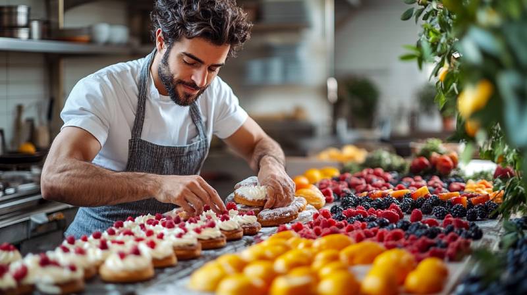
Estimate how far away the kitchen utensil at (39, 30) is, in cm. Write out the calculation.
Edge pixels: (39, 19), (39, 39)
Real size ≈ 14.9 cm
Apparent size = 39 − 19 = 20 px
Focal length ≈ 620 px
Distance = focal length × real size / apparent size = 620 × 14.9 / 20 = 461.9 cm
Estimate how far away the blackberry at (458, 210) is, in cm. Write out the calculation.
Edge pixels: (450, 211), (466, 211)
Real size ≈ 7.5 cm
Apparent size = 466 − 450 = 16 px
Distance = focal length × real size / apparent size = 620 × 7.5 / 16 = 290.6 cm
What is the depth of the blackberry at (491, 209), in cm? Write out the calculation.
Edge pixels: (492, 201), (492, 219)
Real size ≈ 8.3 cm
Apparent size = 219 − 201 = 18 px
Distance = focal length × real size / apparent size = 620 × 8.3 / 18 = 285.9 cm
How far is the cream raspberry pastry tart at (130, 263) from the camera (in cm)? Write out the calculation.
Edge pixels: (98, 269), (154, 269)
Real size ≈ 18.3 cm
Apparent size = 154 − 98 = 56 px
Distance = focal length × real size / apparent size = 620 × 18.3 / 56 = 202.6 cm
